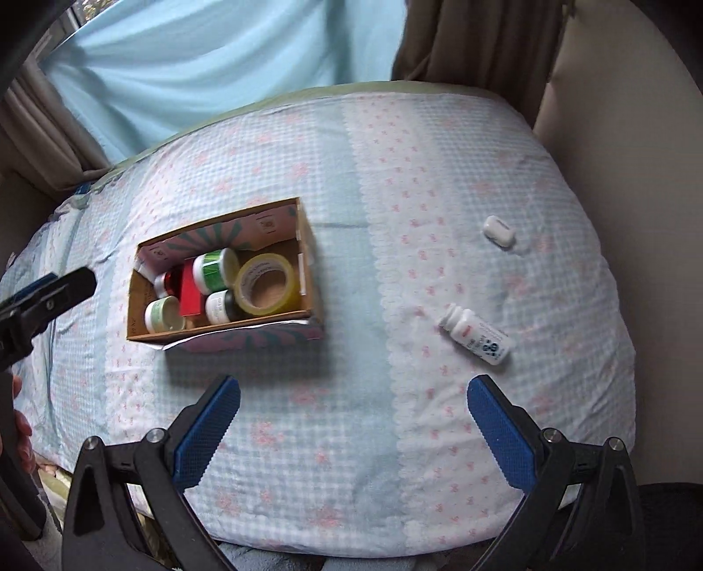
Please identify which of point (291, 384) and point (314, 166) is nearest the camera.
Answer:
Point (291, 384)
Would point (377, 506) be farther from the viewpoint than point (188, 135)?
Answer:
Nope
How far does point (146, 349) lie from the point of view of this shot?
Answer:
Approx. 39.7 centimetres
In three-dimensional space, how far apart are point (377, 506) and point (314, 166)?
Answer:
Approx. 59.1 centimetres
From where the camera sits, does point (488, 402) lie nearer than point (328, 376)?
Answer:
Yep
